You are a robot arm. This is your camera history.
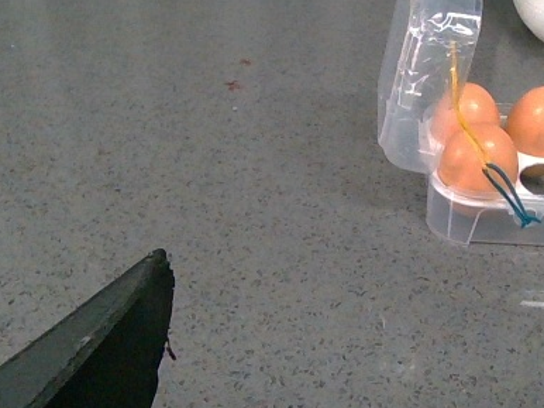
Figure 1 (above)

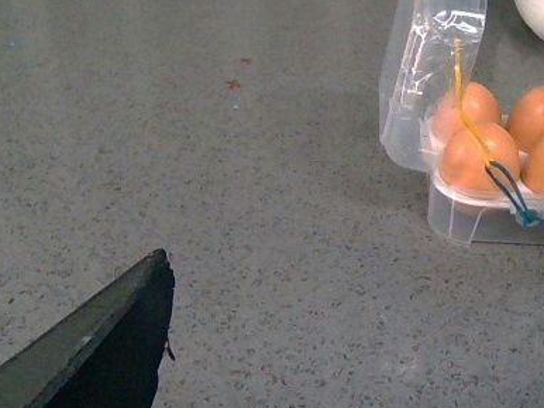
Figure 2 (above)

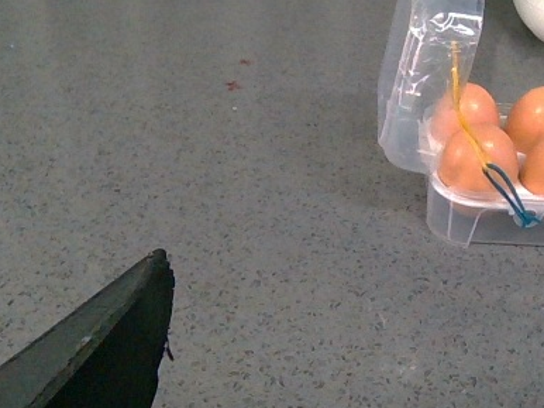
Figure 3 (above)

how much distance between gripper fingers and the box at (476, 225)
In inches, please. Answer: Around 8 inches.
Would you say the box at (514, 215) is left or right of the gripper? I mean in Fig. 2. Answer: Right.
